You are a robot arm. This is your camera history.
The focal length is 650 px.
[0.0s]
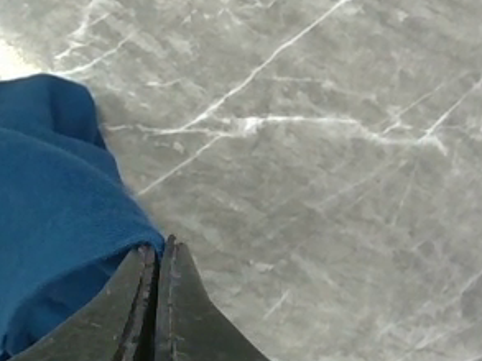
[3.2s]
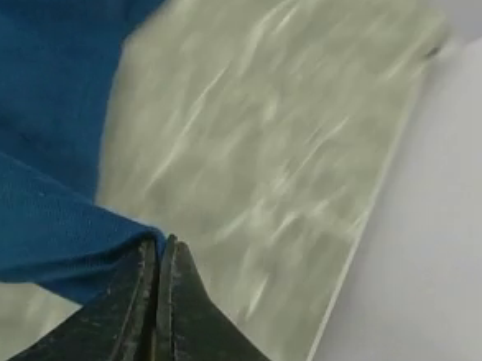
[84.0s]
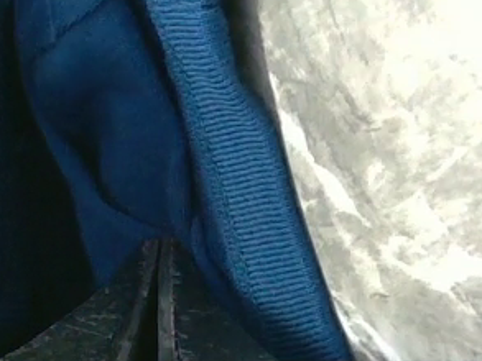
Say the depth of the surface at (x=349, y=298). ~8.8 centimetres.
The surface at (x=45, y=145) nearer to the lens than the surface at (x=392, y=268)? No.
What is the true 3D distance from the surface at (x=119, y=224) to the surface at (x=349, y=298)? ~6.1 centimetres.
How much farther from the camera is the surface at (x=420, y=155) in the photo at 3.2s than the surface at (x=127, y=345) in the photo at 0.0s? 46.4 centimetres.
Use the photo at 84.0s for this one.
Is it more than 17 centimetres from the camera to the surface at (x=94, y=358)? No.
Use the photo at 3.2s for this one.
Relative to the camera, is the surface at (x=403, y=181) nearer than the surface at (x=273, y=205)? No.
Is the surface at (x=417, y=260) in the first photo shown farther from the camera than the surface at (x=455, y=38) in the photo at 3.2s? No.
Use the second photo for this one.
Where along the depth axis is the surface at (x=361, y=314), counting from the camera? ~50.0 centimetres.
